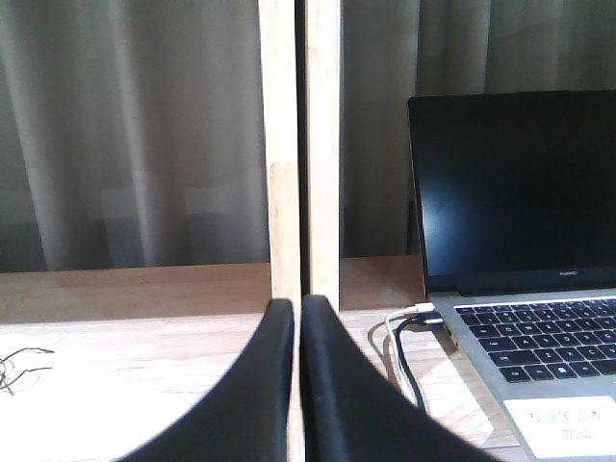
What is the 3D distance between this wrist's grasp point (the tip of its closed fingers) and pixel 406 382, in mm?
283

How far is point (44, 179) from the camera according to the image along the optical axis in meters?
0.619

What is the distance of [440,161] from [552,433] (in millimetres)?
281

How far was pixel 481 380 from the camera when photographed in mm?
372

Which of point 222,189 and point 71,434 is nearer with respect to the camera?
point 71,434

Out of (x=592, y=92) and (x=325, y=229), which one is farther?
(x=592, y=92)

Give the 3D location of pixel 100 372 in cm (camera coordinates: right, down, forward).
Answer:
(-16.9, 13.8, 41.1)

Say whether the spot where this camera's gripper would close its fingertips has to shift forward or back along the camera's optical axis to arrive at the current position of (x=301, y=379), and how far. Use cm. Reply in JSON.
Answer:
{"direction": "back", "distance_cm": 1.9}

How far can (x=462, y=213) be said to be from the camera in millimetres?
508

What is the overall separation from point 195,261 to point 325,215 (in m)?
0.436

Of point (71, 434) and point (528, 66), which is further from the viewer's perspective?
point (528, 66)

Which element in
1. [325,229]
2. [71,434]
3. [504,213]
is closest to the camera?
[325,229]

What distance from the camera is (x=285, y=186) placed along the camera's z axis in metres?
0.261

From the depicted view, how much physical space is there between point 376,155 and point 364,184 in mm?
42

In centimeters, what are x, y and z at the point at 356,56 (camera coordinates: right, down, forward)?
(7.4, -19.8, 60.7)

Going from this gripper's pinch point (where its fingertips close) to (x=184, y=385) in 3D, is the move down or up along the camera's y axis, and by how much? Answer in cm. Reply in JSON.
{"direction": "down", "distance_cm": 11.2}

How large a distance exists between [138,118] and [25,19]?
0.544ft

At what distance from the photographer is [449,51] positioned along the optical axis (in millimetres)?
612

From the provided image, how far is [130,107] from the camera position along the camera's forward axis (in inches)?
23.88

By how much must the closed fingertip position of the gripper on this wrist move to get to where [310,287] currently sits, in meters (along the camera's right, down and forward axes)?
(0.007, 0.014, 0.156)

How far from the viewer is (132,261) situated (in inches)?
26.08

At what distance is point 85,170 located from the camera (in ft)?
2.045

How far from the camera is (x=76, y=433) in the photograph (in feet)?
1.137

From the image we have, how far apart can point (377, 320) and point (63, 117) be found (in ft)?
1.495

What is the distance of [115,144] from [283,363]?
594mm

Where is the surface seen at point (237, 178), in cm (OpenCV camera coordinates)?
(-8.3, -4.5, 64.7)

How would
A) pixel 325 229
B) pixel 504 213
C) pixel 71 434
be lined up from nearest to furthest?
pixel 325 229
pixel 71 434
pixel 504 213
